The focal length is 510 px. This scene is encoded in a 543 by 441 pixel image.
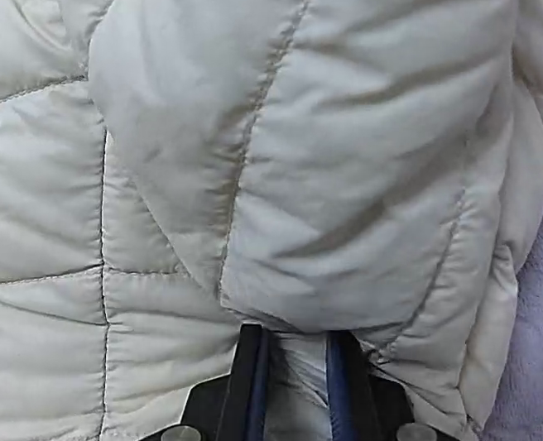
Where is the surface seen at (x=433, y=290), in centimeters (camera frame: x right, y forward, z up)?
(3.2, 9.6, -1.4)

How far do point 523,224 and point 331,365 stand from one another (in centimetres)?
5.9

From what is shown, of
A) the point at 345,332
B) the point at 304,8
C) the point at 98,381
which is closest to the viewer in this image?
the point at 304,8

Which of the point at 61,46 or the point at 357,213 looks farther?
the point at 61,46

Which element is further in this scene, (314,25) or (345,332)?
(345,332)

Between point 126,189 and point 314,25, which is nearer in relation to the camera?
point 314,25

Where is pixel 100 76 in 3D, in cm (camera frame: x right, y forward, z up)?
(-3.7, 10.3, 3.1)

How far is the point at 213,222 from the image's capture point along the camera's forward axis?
10.3 cm

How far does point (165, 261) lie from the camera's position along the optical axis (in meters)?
0.13

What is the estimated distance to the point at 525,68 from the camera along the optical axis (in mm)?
110

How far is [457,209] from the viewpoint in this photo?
0.09 meters

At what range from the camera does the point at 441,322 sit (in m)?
0.10

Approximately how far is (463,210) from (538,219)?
39mm

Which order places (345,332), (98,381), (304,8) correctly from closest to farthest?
(304,8)
(345,332)
(98,381)

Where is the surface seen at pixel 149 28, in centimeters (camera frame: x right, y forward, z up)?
(-2.4, 9.2, 3.7)

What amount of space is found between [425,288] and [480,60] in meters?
0.04

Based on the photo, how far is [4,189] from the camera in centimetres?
13.1

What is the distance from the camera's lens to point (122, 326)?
0.13 meters

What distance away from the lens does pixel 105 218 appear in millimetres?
126

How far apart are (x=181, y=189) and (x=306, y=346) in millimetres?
44

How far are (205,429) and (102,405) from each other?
0.06 meters

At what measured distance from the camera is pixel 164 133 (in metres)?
0.10
